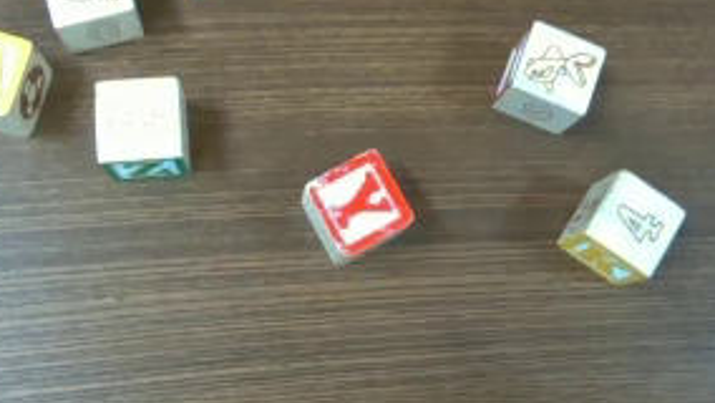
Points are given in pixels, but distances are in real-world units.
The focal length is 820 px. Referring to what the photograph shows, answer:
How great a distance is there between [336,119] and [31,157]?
0.12 metres

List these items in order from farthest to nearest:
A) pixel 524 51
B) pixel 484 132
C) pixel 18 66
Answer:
pixel 484 132, pixel 524 51, pixel 18 66

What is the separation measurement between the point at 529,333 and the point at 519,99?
9.1 centimetres

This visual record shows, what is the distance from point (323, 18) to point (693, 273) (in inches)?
7.18

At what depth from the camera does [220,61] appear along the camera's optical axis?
32.8cm

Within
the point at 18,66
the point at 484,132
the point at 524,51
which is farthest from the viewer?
the point at 484,132

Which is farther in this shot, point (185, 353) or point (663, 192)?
point (663, 192)

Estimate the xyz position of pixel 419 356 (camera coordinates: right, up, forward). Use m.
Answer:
(0.023, -0.059, 0.313)

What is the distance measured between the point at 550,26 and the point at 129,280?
0.660 feet

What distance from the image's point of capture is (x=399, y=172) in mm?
327

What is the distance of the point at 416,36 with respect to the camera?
0.34 meters

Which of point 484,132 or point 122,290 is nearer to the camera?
point 122,290

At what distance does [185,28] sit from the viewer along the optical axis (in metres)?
0.33

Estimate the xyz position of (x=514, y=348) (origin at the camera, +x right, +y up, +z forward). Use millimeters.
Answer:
(60, -57, 318)

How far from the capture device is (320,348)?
1.017 ft

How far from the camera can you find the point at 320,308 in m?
0.31

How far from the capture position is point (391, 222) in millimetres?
291

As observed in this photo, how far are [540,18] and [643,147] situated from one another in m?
0.07

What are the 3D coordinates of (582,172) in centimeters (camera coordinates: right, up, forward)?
(9.2, 1.2, 33.5)

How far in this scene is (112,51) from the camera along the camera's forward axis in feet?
1.06

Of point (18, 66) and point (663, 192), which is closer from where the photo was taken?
point (18, 66)

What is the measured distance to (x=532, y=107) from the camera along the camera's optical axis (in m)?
0.32

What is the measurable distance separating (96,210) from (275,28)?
10.2 centimetres
